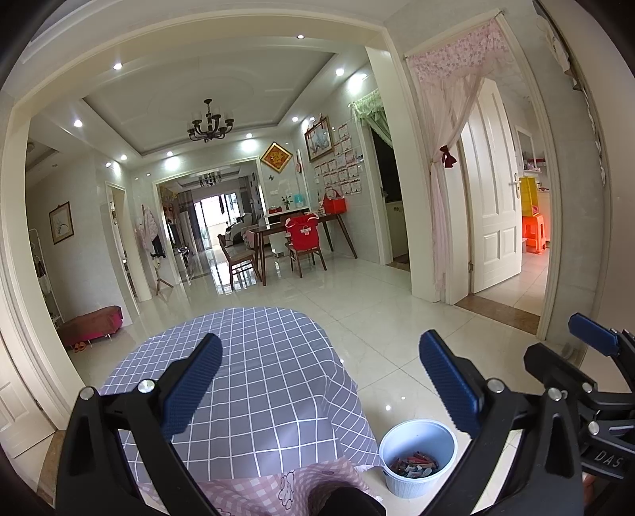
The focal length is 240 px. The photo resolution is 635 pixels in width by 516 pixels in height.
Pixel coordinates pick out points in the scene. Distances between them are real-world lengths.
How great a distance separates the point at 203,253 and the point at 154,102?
341.1 cm

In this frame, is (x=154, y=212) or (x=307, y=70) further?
(x=154, y=212)

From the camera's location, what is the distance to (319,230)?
4.22 meters

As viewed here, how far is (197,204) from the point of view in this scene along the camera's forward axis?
15.426ft

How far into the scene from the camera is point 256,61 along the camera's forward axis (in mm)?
1845

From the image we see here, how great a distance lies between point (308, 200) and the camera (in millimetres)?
4574

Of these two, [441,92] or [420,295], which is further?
[420,295]

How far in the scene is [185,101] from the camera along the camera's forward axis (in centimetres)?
218.8

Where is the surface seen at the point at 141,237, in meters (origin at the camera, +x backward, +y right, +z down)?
(-3.471, -3.146, -0.477)

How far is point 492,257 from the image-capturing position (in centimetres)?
172.3

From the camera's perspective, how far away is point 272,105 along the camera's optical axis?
314.2 cm

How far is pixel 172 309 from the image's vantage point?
2.83 metres

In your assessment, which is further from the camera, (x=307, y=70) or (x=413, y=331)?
(x=307, y=70)

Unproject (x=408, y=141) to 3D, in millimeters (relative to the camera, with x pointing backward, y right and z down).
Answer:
(-1571, 662, -914)

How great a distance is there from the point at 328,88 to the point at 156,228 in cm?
359.8

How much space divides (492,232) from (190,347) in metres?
2.17

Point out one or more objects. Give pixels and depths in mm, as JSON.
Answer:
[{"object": "open white door", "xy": [496, 222], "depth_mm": 1654}, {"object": "grey checked cloth", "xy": [254, 381], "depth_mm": 368}, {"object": "white ribbed bin", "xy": [418, 457], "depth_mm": 615}]

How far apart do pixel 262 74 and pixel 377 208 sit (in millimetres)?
2172
